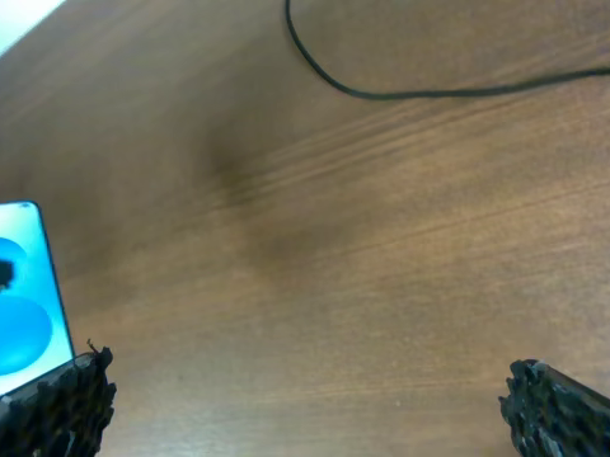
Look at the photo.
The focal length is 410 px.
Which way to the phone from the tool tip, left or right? Relative to the gripper, the phone is on the left.
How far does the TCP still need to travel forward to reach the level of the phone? The gripper's remaining advance to be level with the phone is 14.5 cm.
